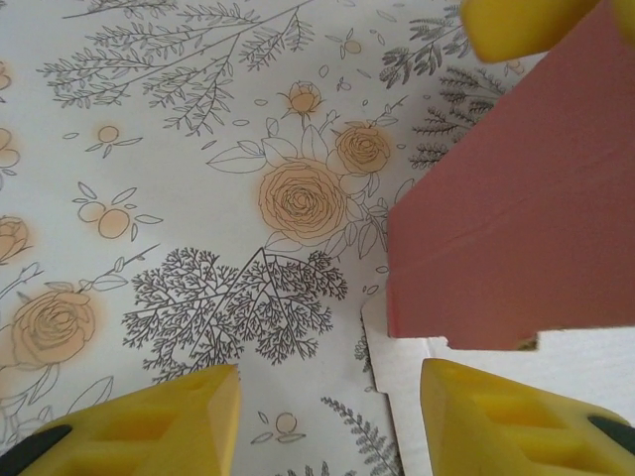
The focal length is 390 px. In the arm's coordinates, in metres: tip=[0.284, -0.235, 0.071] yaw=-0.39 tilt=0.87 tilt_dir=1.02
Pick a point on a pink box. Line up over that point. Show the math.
Pink box: pixel (512, 240)
Where the gripper would land: (300, 388)
Error right in the picture ~ 0.039 m
Error up in the picture ~ 0.029 m
Picture right, in the arm's axes = (cos(yaw), sin(yaw)) = (cos(-0.39), sin(-0.39)) = (0.925, -0.380)
Picture up, in the arm's axes = (-sin(yaw), cos(yaw)) = (0.380, 0.925)
Move = error right * picture right + error up * picture up = 0.039 * (0.925, -0.380) + 0.029 * (0.380, 0.925) = (0.047, 0.012) m
Target = tip + move = (0.284, -0.235) + (0.047, 0.012) = (0.331, -0.223) m
Distance to move = sqrt(0.047**2 + 0.012**2) = 0.049 m
Lined up before the move (within 0.02 m)? 0.049 >= 0.02, so no
